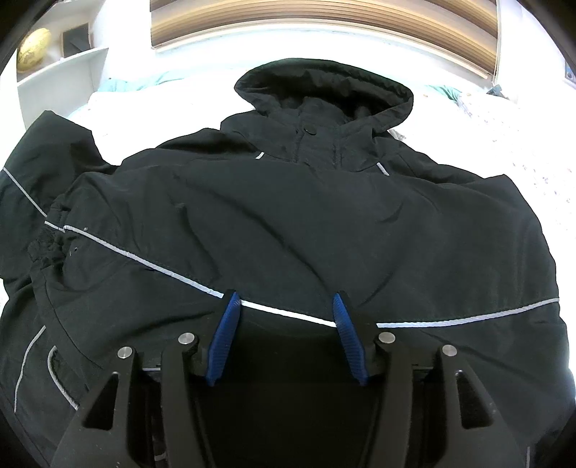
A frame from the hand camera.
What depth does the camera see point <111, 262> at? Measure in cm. 13.0 cm.
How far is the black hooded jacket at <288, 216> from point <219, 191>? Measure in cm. 5.2 cm.
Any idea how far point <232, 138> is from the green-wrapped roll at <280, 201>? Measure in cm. Not in this picture.
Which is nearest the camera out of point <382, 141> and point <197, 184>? Point <197, 184>.
